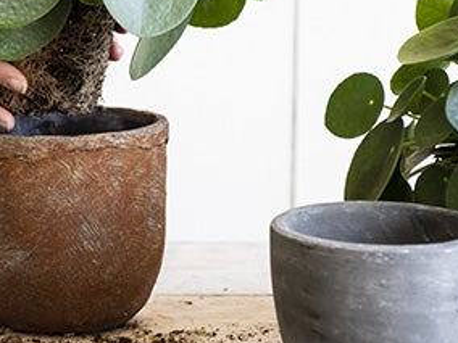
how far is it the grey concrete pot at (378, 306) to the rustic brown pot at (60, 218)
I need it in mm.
~273 millimeters
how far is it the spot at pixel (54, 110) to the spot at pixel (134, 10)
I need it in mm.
~196 millimeters
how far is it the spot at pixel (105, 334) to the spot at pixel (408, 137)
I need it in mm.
~261 millimeters
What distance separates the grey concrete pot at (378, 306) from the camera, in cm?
Approximately 131.1 centimeters.
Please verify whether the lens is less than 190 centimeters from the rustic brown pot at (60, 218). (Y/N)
Y
